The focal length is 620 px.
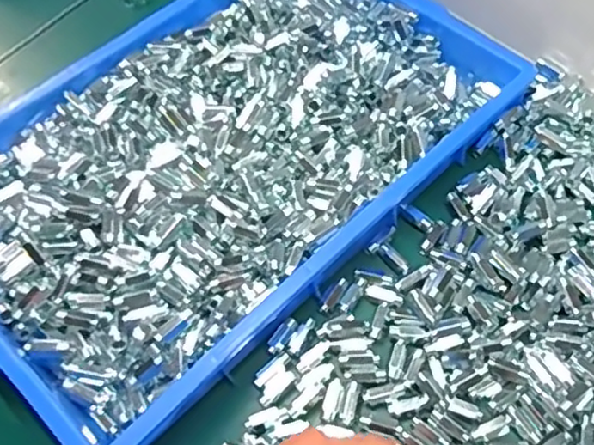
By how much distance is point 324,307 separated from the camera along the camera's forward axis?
1.412 ft

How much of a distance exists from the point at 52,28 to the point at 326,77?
0.978 feet

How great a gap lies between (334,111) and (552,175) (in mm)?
181

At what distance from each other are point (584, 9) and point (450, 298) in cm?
27.8

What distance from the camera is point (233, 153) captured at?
0.475 metres

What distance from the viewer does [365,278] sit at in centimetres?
43.8

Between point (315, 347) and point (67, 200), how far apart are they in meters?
0.201

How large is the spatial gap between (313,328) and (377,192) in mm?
106

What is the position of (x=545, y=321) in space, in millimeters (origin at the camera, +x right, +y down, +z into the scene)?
(169, 67, 392)

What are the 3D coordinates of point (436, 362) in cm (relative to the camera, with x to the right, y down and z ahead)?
(9.4, 9.3, 39.8)

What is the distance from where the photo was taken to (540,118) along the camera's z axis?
0.484 metres

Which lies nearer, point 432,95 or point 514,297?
point 514,297

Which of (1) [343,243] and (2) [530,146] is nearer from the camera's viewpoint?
(1) [343,243]

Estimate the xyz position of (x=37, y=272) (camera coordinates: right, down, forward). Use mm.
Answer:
(-171, 35, 452)

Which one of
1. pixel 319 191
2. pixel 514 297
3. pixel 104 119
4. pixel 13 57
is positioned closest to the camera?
pixel 514 297

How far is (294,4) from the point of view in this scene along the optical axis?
553mm

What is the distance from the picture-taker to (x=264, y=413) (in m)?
0.399

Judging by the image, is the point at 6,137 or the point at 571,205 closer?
the point at 571,205

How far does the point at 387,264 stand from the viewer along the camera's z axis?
445mm

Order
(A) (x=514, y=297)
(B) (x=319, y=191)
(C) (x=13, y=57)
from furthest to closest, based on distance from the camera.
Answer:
(C) (x=13, y=57) > (B) (x=319, y=191) > (A) (x=514, y=297)

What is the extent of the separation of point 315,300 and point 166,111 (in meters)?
0.191

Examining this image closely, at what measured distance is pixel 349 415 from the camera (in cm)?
38.7

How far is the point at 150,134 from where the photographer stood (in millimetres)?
499
